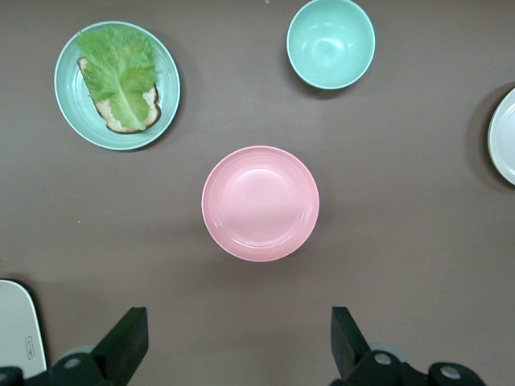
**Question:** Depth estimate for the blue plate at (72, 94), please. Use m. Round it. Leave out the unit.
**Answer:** 0.52

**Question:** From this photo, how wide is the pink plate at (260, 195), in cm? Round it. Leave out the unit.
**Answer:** 20

